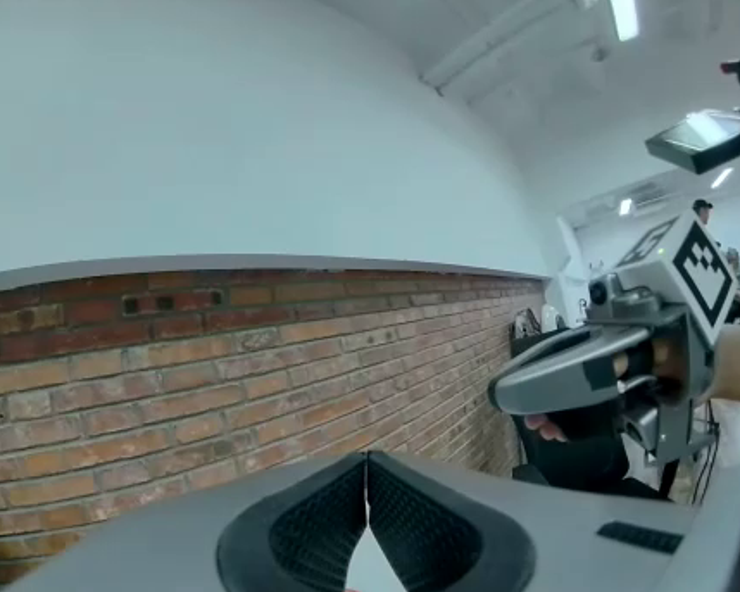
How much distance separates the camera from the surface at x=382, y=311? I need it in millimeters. 900 millimeters
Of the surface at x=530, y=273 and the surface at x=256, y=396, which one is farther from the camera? the surface at x=530, y=273
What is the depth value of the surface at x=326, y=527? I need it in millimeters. 70 millimeters
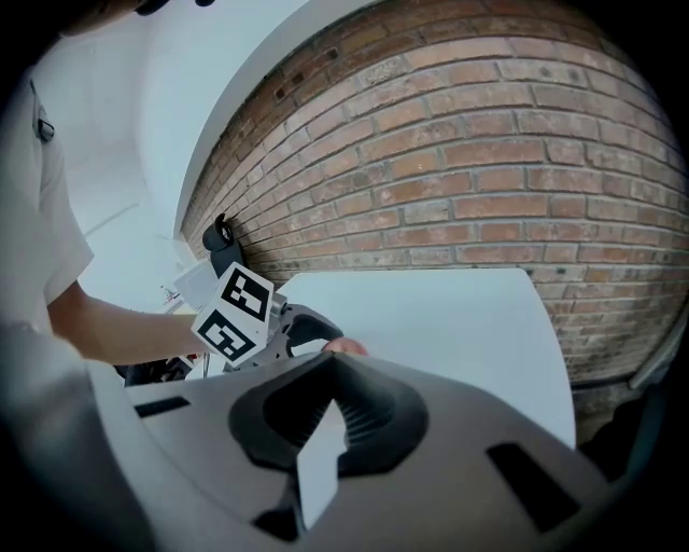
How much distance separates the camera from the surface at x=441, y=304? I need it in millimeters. 308 millimeters
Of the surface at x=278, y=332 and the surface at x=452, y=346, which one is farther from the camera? the surface at x=452, y=346
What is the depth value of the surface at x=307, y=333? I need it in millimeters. 252 millimeters
